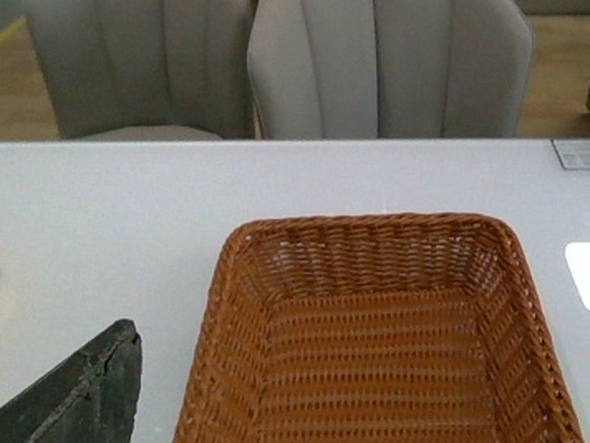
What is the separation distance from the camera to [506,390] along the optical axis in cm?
46.0

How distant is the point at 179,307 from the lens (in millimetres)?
593

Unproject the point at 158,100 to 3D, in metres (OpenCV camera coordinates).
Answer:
(-0.298, -0.268, 1.478)

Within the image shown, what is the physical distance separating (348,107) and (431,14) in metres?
0.21

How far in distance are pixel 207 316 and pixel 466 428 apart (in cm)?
19.9

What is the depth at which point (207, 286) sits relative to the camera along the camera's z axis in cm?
61.4

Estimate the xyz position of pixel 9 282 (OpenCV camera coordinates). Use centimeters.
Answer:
(-26.5, 5.7, 64.6)

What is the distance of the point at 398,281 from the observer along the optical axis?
0.57 meters

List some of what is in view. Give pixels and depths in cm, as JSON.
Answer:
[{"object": "basket", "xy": [377, 226], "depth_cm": 55.6}]

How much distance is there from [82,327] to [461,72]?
2.533ft

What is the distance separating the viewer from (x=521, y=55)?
40.33 inches

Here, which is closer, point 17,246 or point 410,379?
point 410,379

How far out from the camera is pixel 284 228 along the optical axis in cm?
56.2

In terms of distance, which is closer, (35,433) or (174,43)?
(35,433)

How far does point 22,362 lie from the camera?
566mm

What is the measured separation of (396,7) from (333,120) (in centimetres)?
22.2

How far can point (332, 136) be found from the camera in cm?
117.6

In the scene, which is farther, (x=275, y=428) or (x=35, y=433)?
(x=275, y=428)
